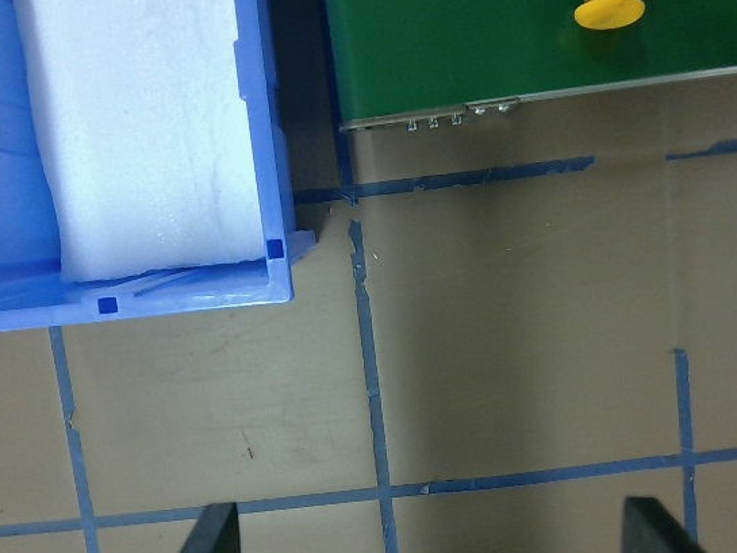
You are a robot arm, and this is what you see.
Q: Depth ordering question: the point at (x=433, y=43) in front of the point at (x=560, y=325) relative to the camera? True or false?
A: true
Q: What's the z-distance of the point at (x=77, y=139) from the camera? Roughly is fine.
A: 0.44 meters
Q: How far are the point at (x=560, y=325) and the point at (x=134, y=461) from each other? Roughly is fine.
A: 0.35 meters
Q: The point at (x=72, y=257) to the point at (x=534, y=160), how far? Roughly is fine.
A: 0.34 meters
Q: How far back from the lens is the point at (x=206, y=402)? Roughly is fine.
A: 0.49 meters
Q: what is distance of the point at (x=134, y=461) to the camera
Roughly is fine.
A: 0.50 meters
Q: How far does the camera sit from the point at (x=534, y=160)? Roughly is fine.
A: 0.47 meters
